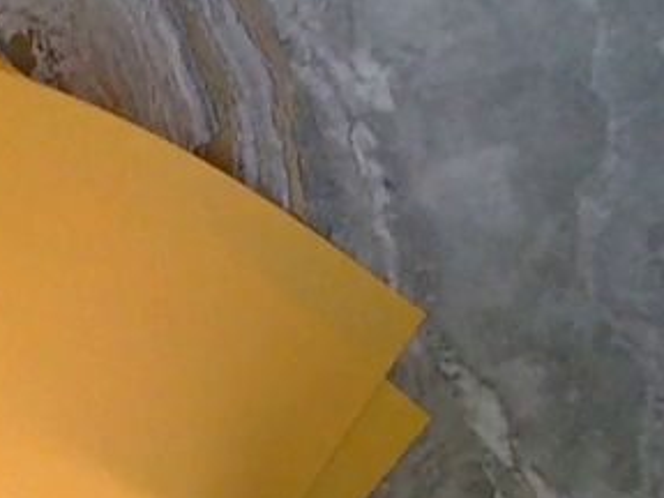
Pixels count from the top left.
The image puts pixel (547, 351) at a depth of 8.4 centimeters.
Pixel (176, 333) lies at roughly 9.1 centimeters from the camera.
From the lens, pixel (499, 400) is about 8.7 centimeters away.
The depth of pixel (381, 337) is 9.0 centimeters.
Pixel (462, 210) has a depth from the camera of 8.6 centimeters.
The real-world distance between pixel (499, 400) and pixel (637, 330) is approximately 1.4 centimeters.
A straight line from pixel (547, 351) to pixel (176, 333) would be 3.6 centimeters long.
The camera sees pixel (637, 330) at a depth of 8.1 centimeters.
